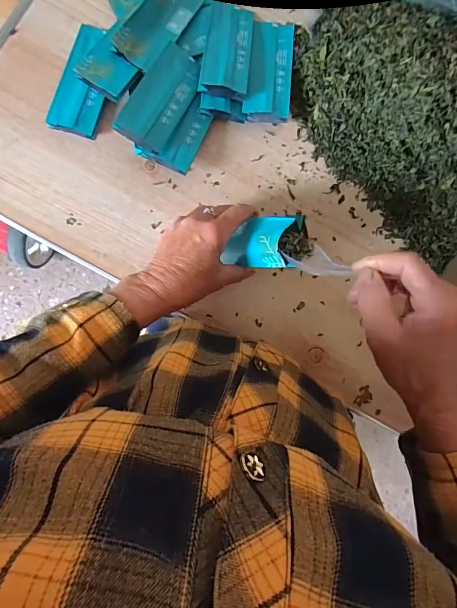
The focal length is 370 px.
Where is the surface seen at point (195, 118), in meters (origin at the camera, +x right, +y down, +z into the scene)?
(-0.038, -0.214, 0.432)

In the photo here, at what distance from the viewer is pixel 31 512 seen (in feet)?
0.47

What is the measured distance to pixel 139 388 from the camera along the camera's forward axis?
26.7cm

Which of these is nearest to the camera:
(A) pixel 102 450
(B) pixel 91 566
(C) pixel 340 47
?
(B) pixel 91 566

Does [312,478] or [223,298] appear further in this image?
[223,298]

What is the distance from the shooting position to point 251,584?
0.449ft

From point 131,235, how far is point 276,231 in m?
0.19

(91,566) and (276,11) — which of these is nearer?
(91,566)

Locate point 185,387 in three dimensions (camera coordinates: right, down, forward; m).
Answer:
(-0.031, 0.059, 0.265)

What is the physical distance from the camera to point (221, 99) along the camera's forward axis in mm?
434

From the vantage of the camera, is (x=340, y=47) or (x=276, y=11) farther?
(x=276, y=11)

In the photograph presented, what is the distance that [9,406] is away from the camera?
0.882 ft

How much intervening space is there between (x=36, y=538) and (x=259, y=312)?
337 millimetres

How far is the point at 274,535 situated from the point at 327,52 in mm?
492

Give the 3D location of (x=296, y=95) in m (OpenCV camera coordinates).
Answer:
(0.083, -0.255, 0.458)

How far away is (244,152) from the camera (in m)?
0.45

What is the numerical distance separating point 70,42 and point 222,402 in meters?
0.46

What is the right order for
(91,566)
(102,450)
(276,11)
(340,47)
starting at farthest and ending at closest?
(276,11) → (340,47) → (102,450) → (91,566)

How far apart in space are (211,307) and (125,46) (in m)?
0.30

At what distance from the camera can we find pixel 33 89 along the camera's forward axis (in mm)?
438

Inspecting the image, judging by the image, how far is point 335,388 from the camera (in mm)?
439

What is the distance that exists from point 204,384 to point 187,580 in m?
0.14

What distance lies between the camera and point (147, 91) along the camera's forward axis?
0.41 meters
